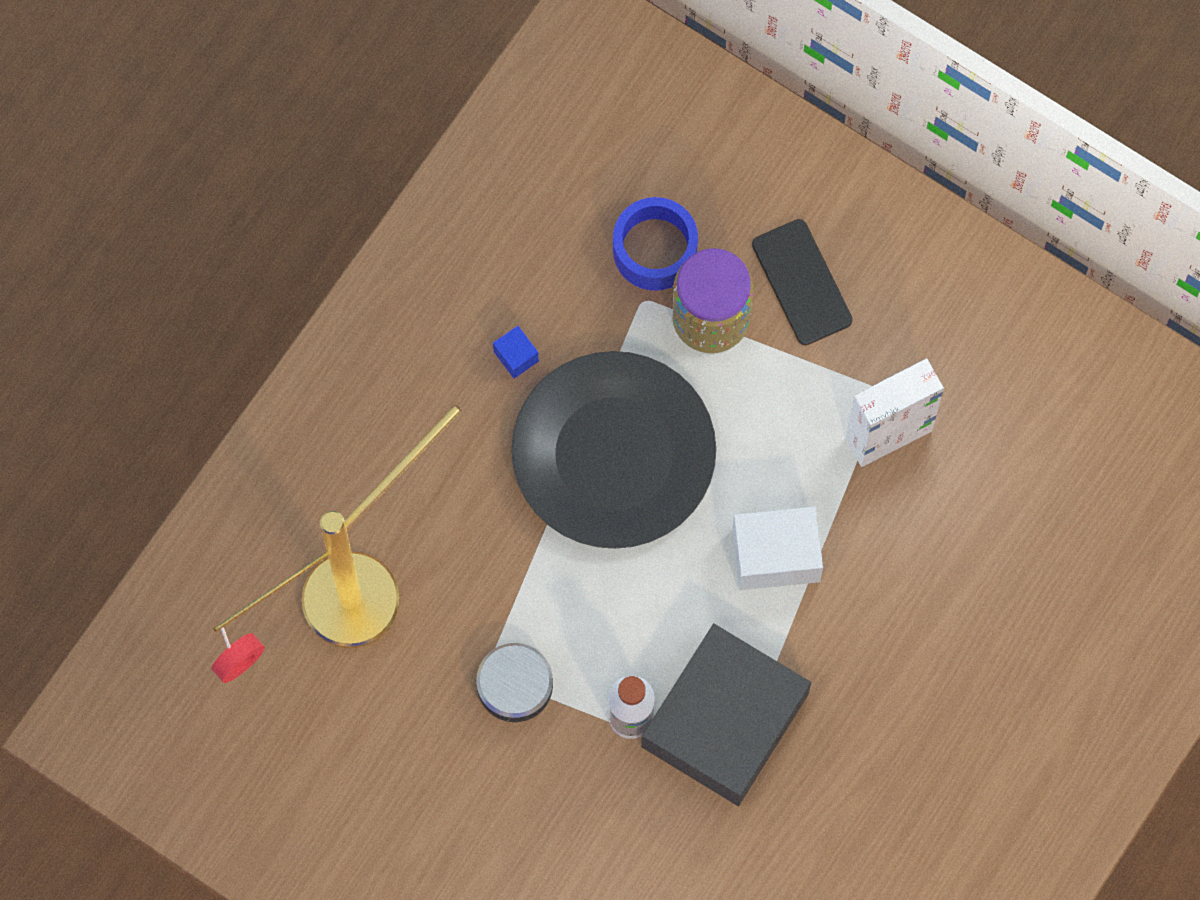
Would the phone seen at column 802, row 282 be more than 3 m from the camera in this shot?
Yep.
What distance separates the phone seen at column 802, row 282 from the can seen at column 514, row 682?
0.6 m.
Where along the depth axis is the can seen at column 514, row 682, counting from the camera?
4.9 m.
Give me the range from the camera to the surface at column 477, row 122.
5.1 m.
